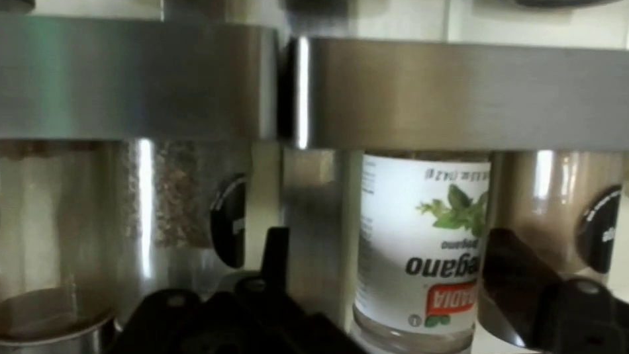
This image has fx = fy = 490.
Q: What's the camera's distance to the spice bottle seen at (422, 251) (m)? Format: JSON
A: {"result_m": 0.159}
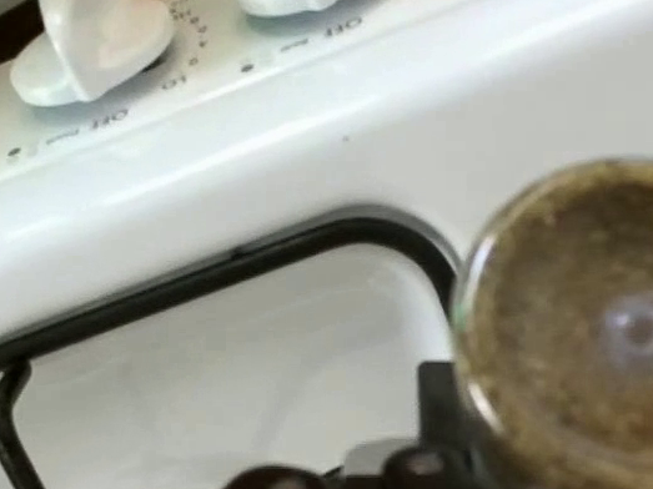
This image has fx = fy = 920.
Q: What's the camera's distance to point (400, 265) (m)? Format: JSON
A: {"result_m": 0.245}
